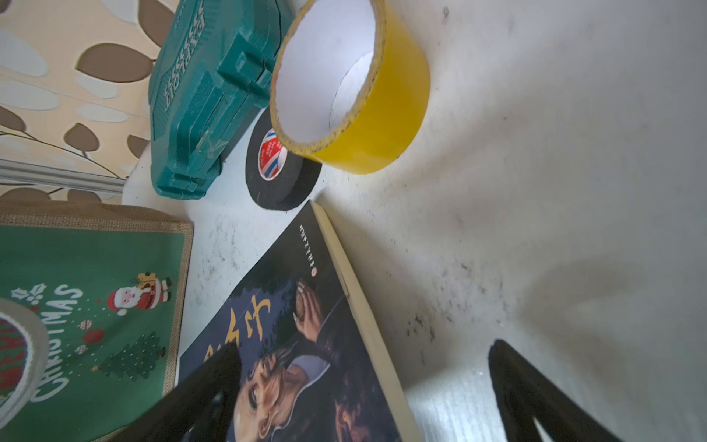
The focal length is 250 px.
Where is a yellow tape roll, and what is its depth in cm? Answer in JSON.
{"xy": [374, 132], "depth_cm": 13.1}
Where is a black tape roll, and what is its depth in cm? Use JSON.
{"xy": [281, 181], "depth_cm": 19.9}
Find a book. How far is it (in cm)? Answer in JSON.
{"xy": [320, 384], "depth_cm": 12.9}
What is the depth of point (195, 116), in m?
0.26
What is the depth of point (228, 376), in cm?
9.2
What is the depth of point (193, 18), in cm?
26.1
